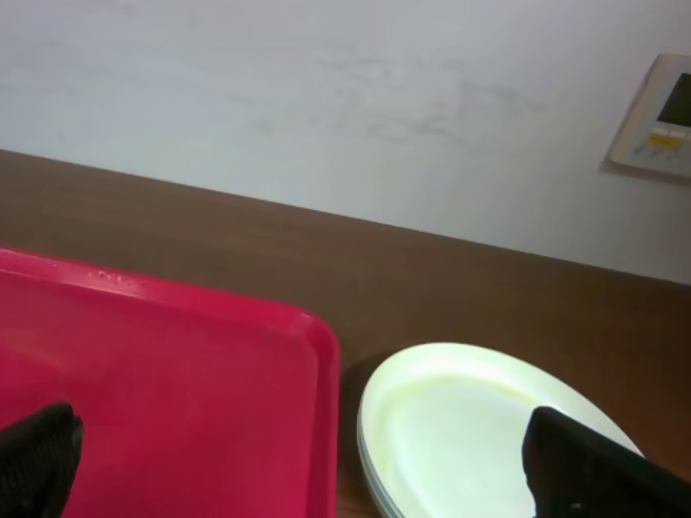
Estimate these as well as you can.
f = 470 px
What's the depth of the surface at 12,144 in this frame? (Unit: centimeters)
58.4 cm
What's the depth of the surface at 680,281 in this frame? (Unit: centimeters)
67.1 cm
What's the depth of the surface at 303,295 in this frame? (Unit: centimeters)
44.4 cm
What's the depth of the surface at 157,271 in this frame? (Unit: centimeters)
42.2 cm
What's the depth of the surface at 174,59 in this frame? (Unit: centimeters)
53.5 cm
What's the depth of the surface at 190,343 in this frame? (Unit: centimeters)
34.6 cm
